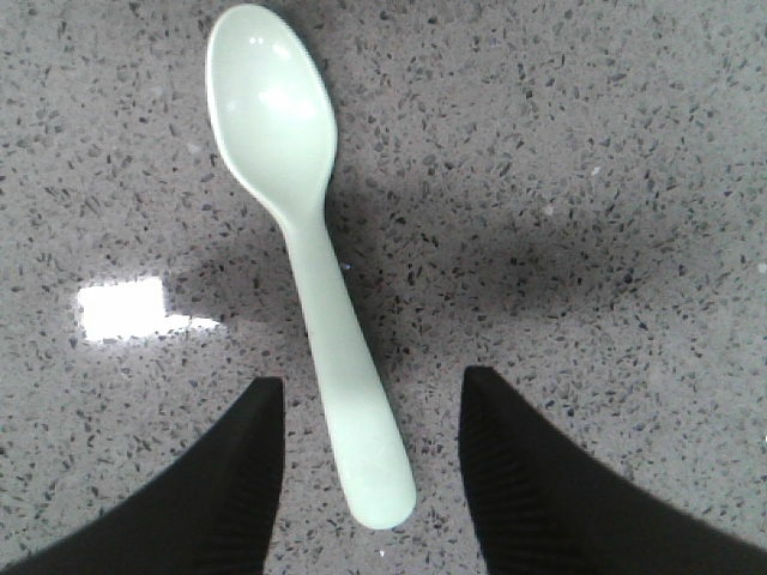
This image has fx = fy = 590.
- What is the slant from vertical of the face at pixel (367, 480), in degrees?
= 74
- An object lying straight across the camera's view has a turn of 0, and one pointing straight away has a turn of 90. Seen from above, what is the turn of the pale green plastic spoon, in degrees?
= 76
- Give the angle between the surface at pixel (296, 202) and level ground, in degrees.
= 7
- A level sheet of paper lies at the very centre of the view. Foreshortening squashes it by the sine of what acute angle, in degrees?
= 78
